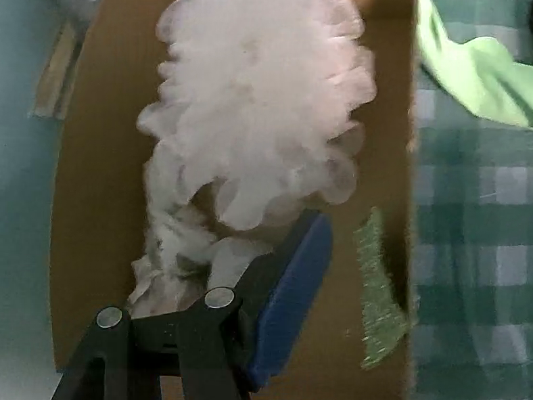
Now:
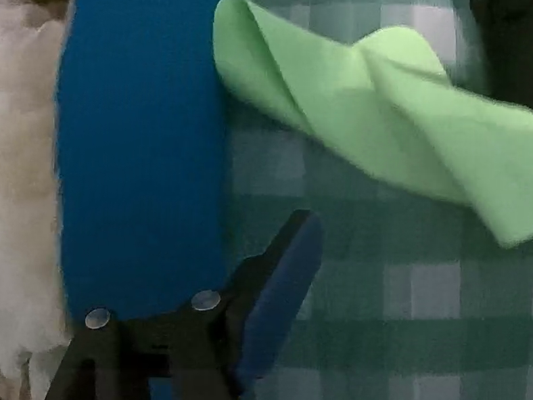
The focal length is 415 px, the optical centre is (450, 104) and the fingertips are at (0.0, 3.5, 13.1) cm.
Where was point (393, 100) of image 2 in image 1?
[489, 69]
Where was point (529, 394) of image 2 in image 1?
out of view
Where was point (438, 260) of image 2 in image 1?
[512, 164]
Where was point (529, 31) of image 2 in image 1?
out of view
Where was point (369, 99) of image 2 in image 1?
[473, 71]
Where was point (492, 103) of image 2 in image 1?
out of view
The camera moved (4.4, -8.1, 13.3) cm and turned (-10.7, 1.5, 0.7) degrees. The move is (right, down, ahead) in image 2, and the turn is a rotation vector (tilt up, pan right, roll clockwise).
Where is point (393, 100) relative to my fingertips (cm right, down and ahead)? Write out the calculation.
Same point in image 1: (489, 69)
Lens distortion: small
Corrected for the turn = (489, 69) rotated by (10.7, -1.5, -0.7) degrees = (478, -12)
Disparity in y = -12 − 100 = -112 px
Pixels from centre = -12 − 104 = -116 px
Depth = (focal length × move down − pixels from centre × move ahead) ÷ disparity = (415 × (-8.1) − (-116) × 13.3) ÷ (-112) = (-3361.5 − (-1542.8)) ÷ (-112) = -1818.7 ÷ (-112) = 16.2 cm
Right of the camera = (x − centre x) × depth ÷ focal length = (393 − 450) × 16.2 ÷ 415 = -2.2 cm
Down from the camera = (y − centre y) × depth ÷ focal length = (100 − 104) × 16.2 ÷ 415 = -0.2 cm
From the fingertips = (right, down, depth) − fingertips = (-2.2, -0.2, 16.2) − (0.0, 3.5, 13.1) = (-2.2, -3.7, 3.1) cm
If I closed now, would that point be between the fingertips? no
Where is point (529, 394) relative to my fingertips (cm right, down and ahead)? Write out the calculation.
Same point in image 1: out of view, so can't triangulate
Depth ≈ 17.0 cm
Right of the camera ≈ 4.0 cm
Down from the camera ≈ 14.7 cm
From the fingertips = (right, down, depth) − fingertips = (4.0, 14.7, 17.0) − (0.0, 3.5, 13.1) = (4.0, 11.2, 3.9) cm
If I closed now, would that point be between the fingertips? no
